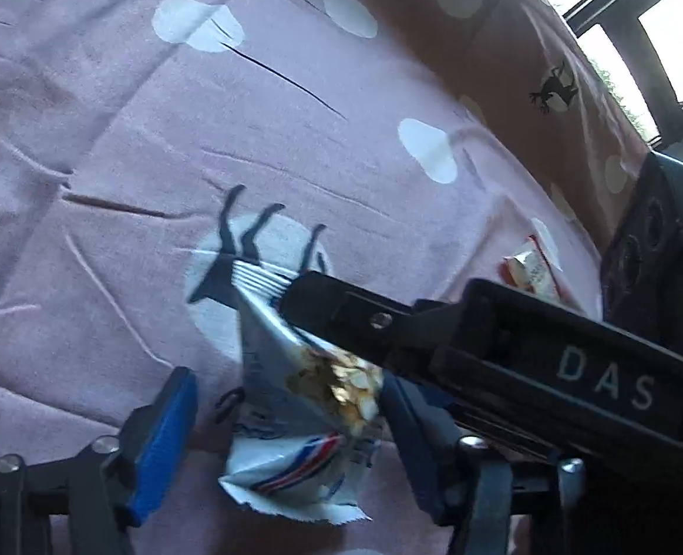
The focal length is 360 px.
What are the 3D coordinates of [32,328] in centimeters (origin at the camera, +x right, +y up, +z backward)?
(-9.7, -1.6, -8.2)

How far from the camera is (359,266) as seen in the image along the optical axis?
181 mm

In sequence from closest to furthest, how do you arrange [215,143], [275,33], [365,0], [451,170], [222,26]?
[215,143] → [222,26] → [275,33] → [451,170] → [365,0]

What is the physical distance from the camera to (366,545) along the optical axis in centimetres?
12.3

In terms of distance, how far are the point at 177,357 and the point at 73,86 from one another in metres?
0.134

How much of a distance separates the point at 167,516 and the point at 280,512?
3.7 centimetres

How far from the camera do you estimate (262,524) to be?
0.105 metres

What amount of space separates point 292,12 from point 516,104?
1.106ft

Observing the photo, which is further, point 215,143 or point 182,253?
point 215,143

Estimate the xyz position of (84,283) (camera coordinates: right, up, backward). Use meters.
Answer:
(-0.086, -0.002, -0.099)

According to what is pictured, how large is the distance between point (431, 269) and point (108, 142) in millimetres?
181

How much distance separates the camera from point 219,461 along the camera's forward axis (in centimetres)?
10.6

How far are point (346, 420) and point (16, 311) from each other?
11.0 cm

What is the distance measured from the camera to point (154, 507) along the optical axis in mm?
64

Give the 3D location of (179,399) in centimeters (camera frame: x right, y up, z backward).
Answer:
(-4.6, -3.6, -9.2)

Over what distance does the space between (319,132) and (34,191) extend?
15.7 cm

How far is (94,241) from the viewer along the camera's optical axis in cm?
10.5

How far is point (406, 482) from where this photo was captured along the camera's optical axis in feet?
0.486

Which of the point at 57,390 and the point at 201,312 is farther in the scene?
the point at 201,312

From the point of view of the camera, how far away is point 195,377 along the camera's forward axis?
10.7 centimetres

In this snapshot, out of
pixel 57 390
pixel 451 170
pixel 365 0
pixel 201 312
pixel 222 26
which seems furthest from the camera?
pixel 365 0

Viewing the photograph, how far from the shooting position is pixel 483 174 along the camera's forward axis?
1.009ft
